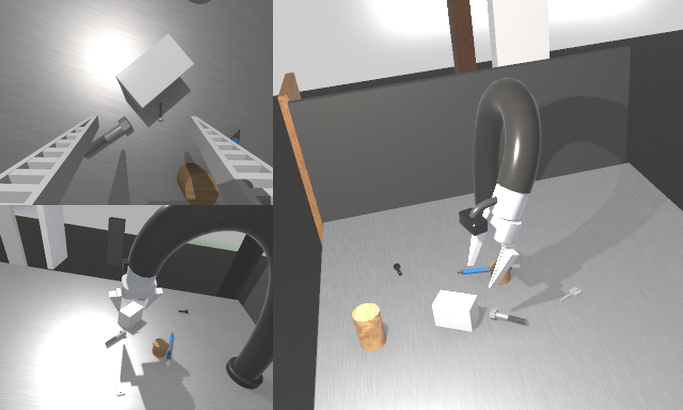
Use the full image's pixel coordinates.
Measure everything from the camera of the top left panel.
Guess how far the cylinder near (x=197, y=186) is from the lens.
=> Maybe 17.2cm.
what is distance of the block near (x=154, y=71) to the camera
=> Estimated at 16.2cm.
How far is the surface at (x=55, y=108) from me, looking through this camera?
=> Close to 21.2cm.
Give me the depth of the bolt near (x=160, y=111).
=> Estimated at 21.0cm.
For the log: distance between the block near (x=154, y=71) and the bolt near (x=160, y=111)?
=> 6.9cm or so.
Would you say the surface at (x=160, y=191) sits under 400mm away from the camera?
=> Yes.
